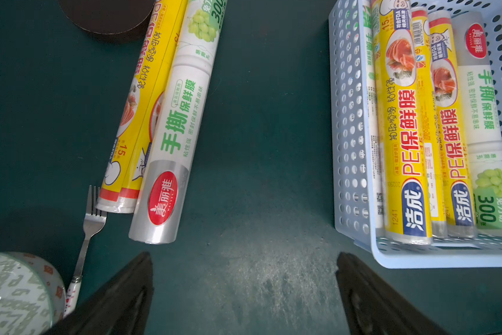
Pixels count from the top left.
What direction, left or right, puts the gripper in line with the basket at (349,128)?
right

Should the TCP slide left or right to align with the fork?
left

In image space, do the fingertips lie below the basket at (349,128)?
yes

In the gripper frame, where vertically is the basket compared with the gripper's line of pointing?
up 0.3 cm

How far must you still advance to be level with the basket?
17.0 cm

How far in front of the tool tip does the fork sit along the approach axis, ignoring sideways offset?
11.3 cm

